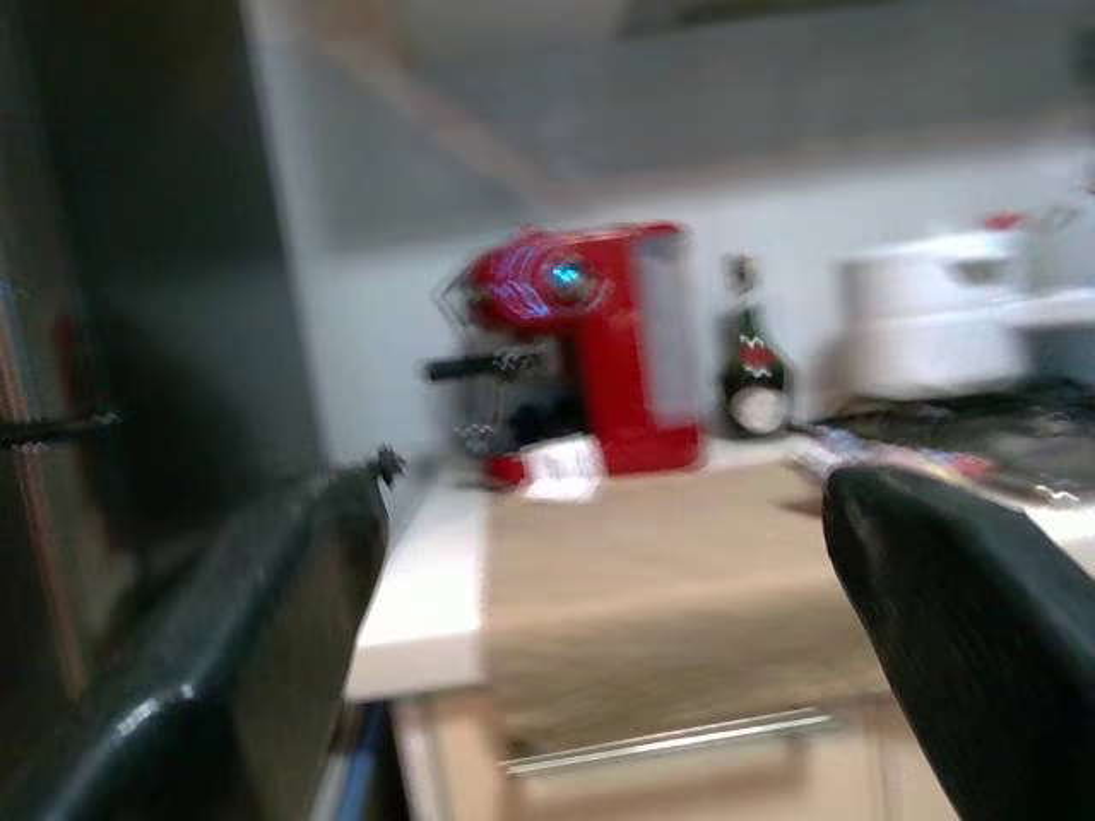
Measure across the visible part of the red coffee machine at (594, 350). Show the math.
Actual span ~ 30.9 cm
Edges: (427, 365), (692, 342)
Span in the image = sqrt((692 - 427)**2 + (365 - 342)**2) = 266 px
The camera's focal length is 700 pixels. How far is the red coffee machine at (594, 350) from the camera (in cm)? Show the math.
Depth = focal length * actual span / span in the image = 700 * 30.9 / 266 = 81.3 cm
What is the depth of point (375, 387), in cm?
94.2
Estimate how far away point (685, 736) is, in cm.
42.6
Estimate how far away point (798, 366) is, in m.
0.979
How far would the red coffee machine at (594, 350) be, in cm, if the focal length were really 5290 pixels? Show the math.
Depth = focal length * actual span / span in the image = 5290 * 30.9 / 266 = 614.5 cm
